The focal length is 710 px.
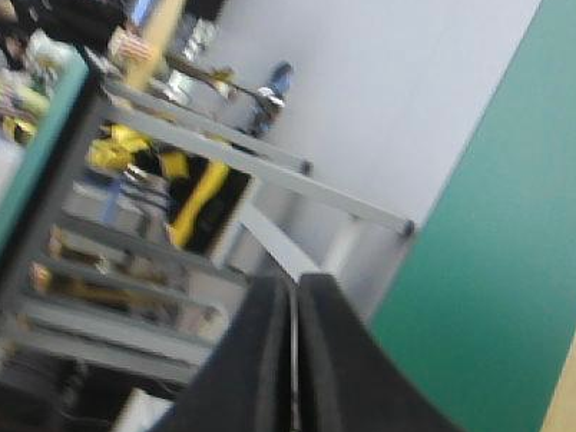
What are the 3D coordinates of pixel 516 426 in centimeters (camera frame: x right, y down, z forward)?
(16.2, 14.8, 52.5)

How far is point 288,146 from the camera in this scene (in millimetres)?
3516

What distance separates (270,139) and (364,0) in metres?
0.897

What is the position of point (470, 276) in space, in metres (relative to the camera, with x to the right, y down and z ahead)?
(0.157, 0.052, 0.621)

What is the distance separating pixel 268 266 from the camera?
3.110 metres

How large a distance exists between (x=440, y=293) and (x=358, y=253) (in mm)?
1824

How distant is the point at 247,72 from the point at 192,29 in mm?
1441

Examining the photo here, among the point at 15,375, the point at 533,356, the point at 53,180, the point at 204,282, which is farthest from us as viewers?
the point at 204,282

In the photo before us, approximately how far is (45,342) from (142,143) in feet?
5.753

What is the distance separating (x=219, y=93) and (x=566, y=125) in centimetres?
443.3

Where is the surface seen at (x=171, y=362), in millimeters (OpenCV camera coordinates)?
(-361, 450, 2259)

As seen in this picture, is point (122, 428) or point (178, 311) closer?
point (122, 428)

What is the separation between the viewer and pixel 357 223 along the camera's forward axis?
2287 mm

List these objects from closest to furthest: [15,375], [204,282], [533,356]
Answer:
[533,356] → [15,375] → [204,282]

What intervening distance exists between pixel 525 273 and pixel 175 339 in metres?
1.731

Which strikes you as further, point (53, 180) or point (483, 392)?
point (53, 180)

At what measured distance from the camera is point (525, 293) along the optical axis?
55.9 centimetres

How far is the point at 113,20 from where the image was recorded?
4.025 m

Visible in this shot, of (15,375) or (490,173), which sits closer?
(490,173)

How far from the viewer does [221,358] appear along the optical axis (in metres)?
0.091

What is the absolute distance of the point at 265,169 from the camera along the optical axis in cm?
201.4

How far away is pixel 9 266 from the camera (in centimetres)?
186.7

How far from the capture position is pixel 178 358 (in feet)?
7.214
